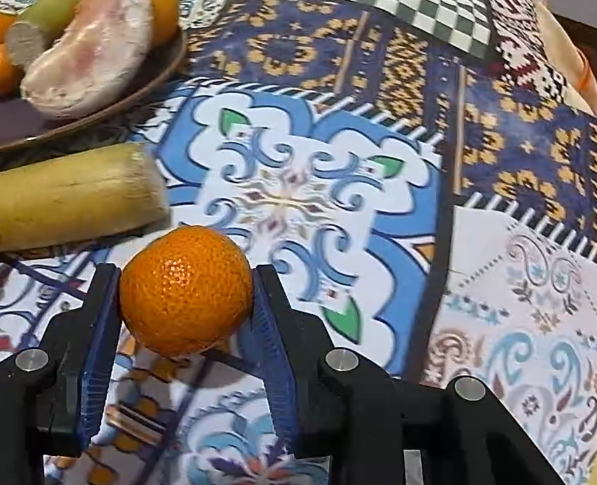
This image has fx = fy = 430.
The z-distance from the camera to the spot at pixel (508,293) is 6.7 inches.
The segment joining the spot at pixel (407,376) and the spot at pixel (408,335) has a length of 0.6 inches.
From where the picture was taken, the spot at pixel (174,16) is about 8.9 inches away.
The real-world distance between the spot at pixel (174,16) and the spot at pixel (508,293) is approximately 9.1 inches.
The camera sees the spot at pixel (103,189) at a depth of 5.8 inches.
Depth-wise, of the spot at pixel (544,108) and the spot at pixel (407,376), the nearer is the spot at pixel (407,376).
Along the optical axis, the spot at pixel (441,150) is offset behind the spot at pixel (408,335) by 2.0 inches.
